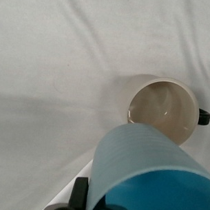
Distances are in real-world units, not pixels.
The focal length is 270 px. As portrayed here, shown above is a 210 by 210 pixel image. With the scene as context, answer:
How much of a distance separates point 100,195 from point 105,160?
0.03 metres

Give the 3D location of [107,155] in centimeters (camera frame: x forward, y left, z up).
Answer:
(15.6, -0.2, -2.9)

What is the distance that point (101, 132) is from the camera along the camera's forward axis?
41.2 centimetres

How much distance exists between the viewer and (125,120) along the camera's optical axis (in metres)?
0.33

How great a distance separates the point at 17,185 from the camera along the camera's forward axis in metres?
0.42

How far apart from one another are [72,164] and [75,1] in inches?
9.51

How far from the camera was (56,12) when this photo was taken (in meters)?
0.37

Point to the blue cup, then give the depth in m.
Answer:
(159, 198), 0.195 m

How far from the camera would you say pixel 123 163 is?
13.3 centimetres

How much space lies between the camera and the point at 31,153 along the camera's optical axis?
16.06 inches

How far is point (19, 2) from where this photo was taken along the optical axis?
0.36m

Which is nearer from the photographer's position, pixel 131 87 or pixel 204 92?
pixel 131 87

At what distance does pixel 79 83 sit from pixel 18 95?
0.09 metres

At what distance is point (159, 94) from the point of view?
40.0 centimetres

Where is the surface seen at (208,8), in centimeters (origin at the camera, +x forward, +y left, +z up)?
(39.0, -15.4, 14.3)

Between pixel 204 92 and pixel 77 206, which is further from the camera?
pixel 204 92

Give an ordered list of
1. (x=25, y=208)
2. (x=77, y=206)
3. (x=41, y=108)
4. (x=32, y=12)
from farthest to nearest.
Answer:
(x=25, y=208), (x=41, y=108), (x=32, y=12), (x=77, y=206)

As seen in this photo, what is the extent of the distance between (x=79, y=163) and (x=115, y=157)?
0.934ft
